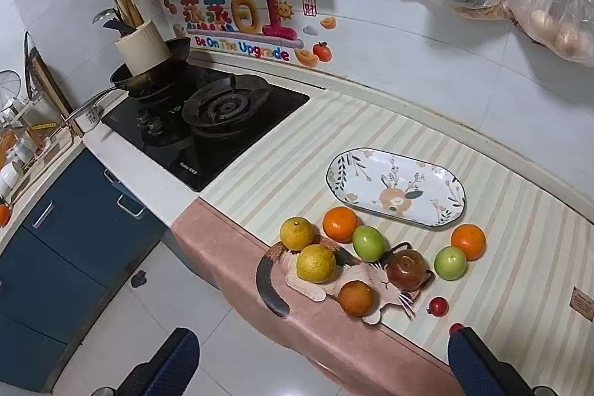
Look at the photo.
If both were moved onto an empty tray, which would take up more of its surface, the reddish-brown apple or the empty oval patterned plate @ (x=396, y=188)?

the empty oval patterned plate

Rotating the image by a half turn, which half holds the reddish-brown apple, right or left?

left

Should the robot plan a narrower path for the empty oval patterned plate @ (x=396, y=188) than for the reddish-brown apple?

no

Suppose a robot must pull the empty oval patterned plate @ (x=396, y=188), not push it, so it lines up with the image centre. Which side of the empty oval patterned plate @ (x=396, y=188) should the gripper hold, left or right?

left

